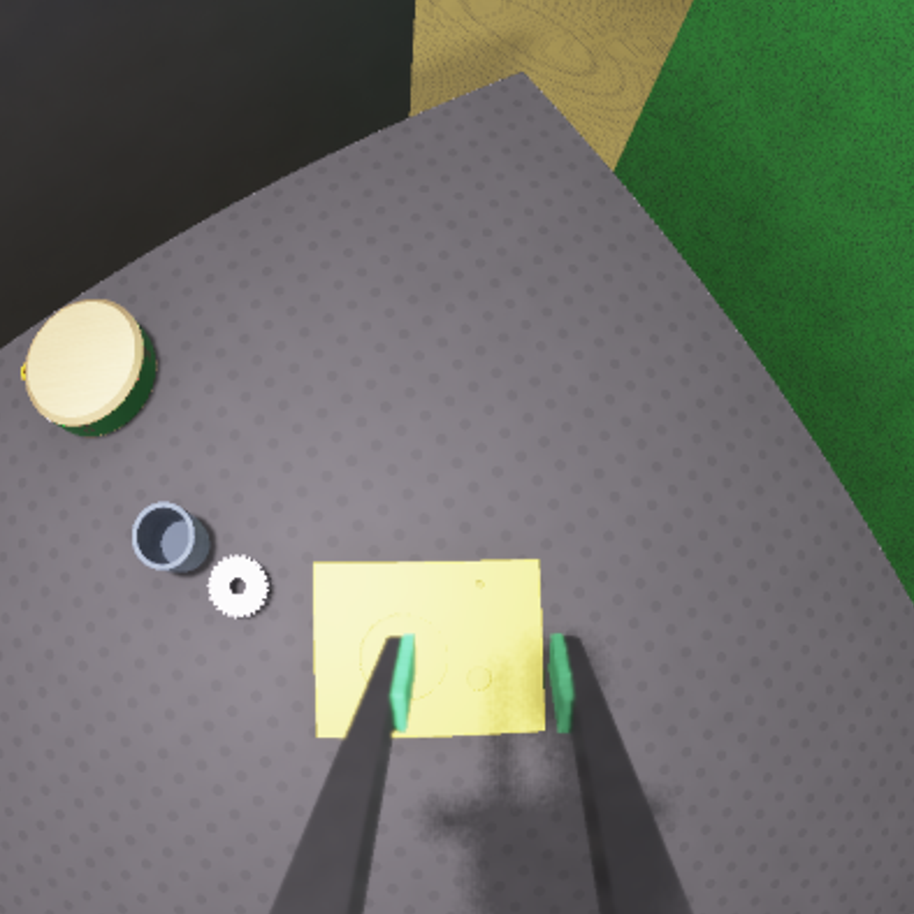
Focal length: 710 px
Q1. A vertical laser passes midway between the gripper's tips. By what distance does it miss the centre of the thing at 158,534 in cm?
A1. 15.6 centimetres

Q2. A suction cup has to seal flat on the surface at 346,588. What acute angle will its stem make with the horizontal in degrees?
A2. 90°

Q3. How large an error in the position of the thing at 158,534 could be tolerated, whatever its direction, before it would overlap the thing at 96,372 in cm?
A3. 6.8 centimetres

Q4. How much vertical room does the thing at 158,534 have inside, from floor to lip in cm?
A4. 3.9 centimetres

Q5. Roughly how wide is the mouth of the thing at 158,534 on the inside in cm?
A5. 3.2 centimetres

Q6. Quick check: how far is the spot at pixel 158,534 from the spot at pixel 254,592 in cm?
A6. 7.1 centimetres

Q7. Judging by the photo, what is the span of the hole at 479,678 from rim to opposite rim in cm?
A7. 1.5 centimetres

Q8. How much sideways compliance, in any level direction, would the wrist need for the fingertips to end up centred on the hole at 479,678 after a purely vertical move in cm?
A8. 4.1 centimetres

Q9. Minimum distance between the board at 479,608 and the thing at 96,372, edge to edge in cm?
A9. 15.1 centimetres

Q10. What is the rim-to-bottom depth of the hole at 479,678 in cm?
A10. 0.6 centimetres

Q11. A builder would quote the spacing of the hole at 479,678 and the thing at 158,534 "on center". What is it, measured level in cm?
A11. 19.4 centimetres

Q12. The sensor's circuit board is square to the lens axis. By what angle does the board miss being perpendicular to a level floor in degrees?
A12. 76°

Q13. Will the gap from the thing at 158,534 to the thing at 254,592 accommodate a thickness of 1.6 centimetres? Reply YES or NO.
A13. NO

